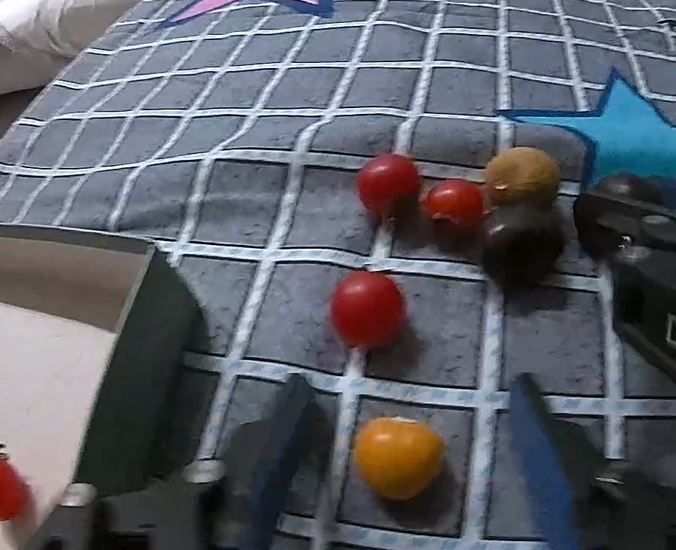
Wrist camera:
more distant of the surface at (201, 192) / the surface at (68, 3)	The surface at (68, 3).
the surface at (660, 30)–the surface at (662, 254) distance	258 millimeters.
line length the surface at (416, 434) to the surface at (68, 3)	1369 millimeters.
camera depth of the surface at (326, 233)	162 millimeters.
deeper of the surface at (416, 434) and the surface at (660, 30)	The surface at (660, 30).
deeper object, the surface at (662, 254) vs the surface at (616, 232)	The surface at (616, 232).
